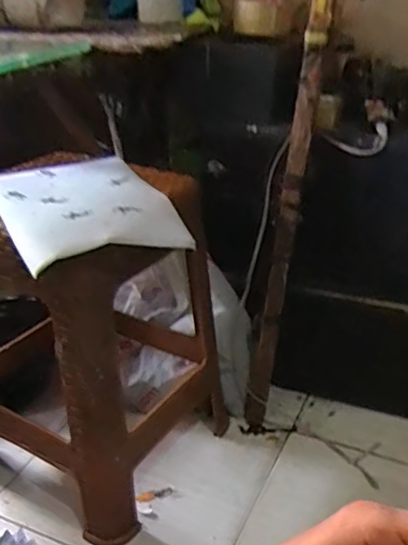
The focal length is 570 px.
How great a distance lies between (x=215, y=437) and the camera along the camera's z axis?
3.325ft

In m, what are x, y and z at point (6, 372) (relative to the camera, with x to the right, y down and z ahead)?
(-0.355, 0.180, 0.996)

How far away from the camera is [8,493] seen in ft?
2.936

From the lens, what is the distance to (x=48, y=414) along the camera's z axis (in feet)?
3.583

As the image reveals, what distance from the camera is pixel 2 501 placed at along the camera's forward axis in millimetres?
881

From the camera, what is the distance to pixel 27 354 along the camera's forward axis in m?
1.022

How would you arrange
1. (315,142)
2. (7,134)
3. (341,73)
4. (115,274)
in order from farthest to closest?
1. (7,134)
2. (341,73)
3. (315,142)
4. (115,274)

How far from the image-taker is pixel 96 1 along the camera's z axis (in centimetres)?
113.7

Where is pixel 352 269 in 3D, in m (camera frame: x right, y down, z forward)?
(0.251, 0.002, 0.999)

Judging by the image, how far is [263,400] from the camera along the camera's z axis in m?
1.086

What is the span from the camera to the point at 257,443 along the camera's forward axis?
1012 millimetres

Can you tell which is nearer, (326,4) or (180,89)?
(326,4)

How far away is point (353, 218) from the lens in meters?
0.964

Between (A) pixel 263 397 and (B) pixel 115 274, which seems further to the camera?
(A) pixel 263 397

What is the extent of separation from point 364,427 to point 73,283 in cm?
66.7

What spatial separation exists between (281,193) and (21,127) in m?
0.748

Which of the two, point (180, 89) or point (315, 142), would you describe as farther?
point (180, 89)

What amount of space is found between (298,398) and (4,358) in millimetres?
568

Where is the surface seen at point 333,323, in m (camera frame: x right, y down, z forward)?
(0.236, 0.098, 1.056)

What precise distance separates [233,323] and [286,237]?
0.197 m

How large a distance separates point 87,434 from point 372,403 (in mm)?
594

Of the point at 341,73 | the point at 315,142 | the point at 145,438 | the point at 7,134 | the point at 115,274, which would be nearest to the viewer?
the point at 115,274

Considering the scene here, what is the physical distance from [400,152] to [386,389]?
0.430 meters
